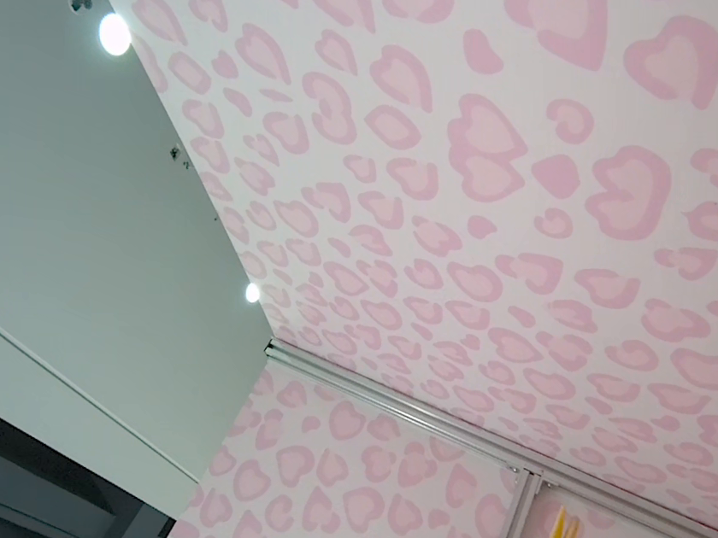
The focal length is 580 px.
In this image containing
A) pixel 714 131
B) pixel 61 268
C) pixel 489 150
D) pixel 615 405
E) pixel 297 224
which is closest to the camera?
pixel 714 131

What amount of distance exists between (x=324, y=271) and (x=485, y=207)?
13.81 inches

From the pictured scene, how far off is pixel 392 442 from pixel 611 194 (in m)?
0.671

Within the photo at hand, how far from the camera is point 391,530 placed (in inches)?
37.40

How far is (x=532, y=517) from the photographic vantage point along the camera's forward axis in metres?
0.913

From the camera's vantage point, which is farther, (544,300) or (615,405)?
(615,405)

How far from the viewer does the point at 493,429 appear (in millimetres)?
970

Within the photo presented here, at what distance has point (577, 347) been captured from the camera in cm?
67.3

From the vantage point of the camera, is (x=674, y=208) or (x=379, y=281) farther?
(x=379, y=281)

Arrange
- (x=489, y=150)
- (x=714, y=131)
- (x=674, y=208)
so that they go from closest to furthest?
1. (x=714, y=131)
2. (x=674, y=208)
3. (x=489, y=150)

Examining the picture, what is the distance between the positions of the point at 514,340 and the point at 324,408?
479 mm

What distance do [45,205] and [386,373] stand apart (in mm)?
1408

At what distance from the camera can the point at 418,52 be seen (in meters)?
0.492

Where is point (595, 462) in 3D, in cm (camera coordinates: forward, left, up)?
(86.9, -37.3, -28.7)

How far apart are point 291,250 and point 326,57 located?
371 millimetres

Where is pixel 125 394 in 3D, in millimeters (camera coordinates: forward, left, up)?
(2390, 957, -490)

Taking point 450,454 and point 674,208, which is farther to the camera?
point 450,454

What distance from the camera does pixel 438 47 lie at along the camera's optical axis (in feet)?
1.565

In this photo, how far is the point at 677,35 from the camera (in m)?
0.368

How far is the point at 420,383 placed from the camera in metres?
0.984

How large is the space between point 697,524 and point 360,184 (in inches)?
28.24

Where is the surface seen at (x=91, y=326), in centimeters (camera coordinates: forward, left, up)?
(216.3, 98.1, -20.7)

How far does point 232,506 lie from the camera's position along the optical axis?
1027 millimetres
